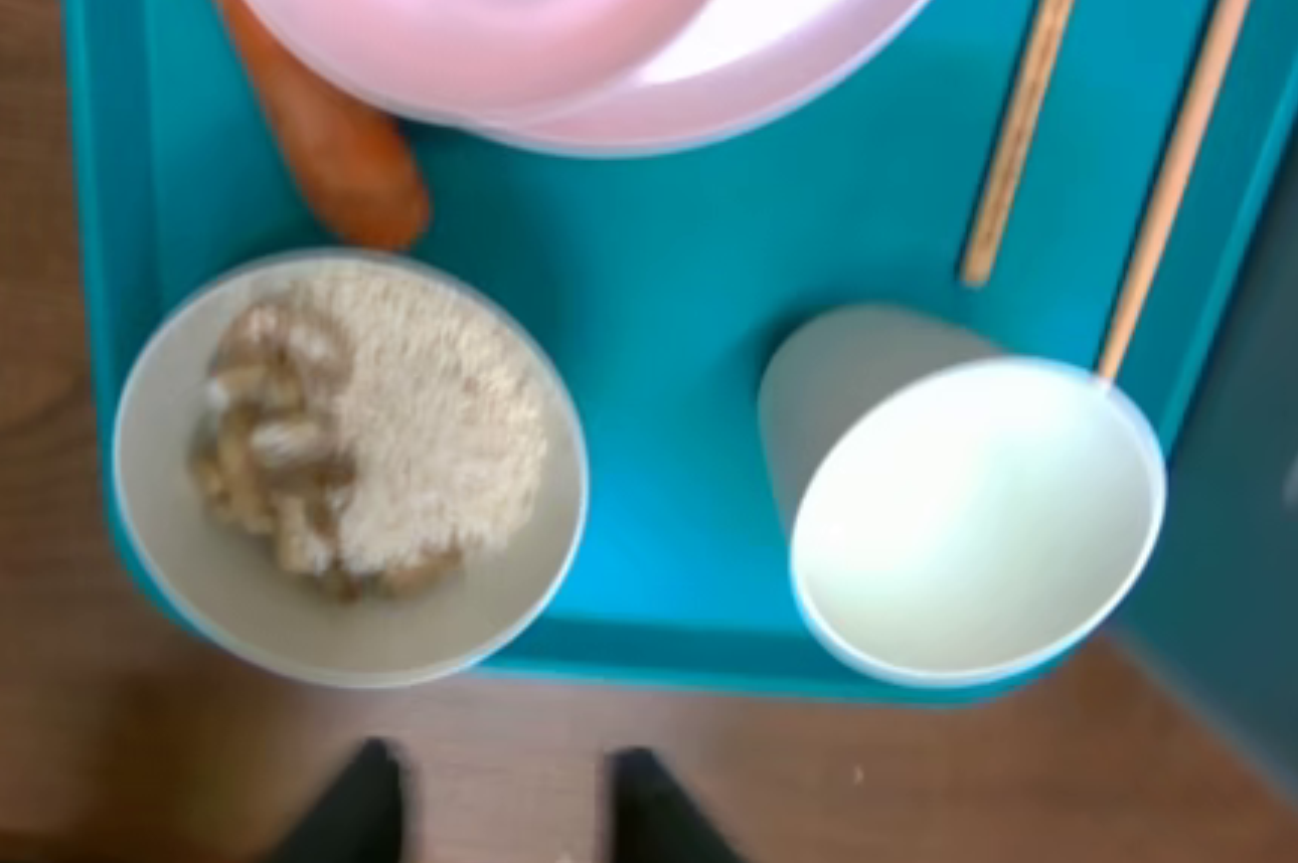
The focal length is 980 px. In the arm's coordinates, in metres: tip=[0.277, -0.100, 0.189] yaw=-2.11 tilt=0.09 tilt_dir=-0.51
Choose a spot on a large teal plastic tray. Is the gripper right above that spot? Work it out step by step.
Large teal plastic tray: pixel (659, 261)
Where the gripper would land: (509, 348)
Offset right in the image ≈ 0.040 m
Offset up in the image ≈ 0.016 m
Image right, in the arm's axes = (cos(yaw), sin(yaw)) = (cos(-2.11), sin(-2.11)) = (-0.513, -0.858)
Image up, in the arm's axes = (-sin(yaw), cos(yaw)) = (0.858, -0.513)
Move = offset right · image right + offset up · image up = 0.040 · (-0.513, -0.858) + 0.016 · (0.858, -0.513) = (-0.007, -0.043) m
Target = tip + move = (0.277, -0.100) + (-0.007, -0.043) = (0.270, -0.143) m
Length of the move = √((-0.007)² + (-0.043)²) = 0.044 m
Lined up (within 0.02 m)? 0.044 ≥ 0.02, so no
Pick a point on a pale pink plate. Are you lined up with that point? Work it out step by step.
Pale pink plate: pixel (478, 4)
Where the gripper would land: (509, 348)
Offset right in the image ≈ -0.008 m
Offset up in the image ≈ 0.080 m
Image right, in the arm's axes = (cos(yaw), sin(yaw)) = (cos(-2.11), sin(-2.11)) = (-0.513, -0.858)
Image up, in the arm's axes = (-sin(yaw), cos(yaw)) = (0.858, -0.513)
Move = offset right · image right + offset up · image up = -0.008 · (-0.513, -0.858) + 0.080 · (0.858, -0.513) = (0.073, -0.034) m
Target = tip + move = (0.277, -0.100) + (0.073, -0.034) = (0.350, -0.134) m
Length of the move = √(0.073² + (-0.034)²) = 0.081 m
Lined up (within 0.02 m)? 0.081 ≥ 0.02, so no
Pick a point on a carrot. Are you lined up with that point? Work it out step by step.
Carrot: pixel (342, 146)
Where the gripper would land: (509, 348)
Offset right in the image ≈ -0.040 m
Offset up in the image ≈ 0.047 m
Image right, in the arm's axes = (cos(yaw), sin(yaw)) = (cos(-2.11), sin(-2.11)) = (-0.513, -0.858)
Image up, in the arm's axes = (-sin(yaw), cos(yaw)) = (0.858, -0.513)
Move = offset right · image right + offset up · image up = -0.040 · (-0.513, -0.858) + 0.047 · (0.858, -0.513) = (0.061, 0.010) m
Target = tip + move = (0.277, -0.100) + (0.061, 0.010) = (0.338, -0.090) m
Length of the move = √(0.061² + 0.010²) = 0.062 m
Lined up (within 0.02 m)? 0.062 ≥ 0.02, so no
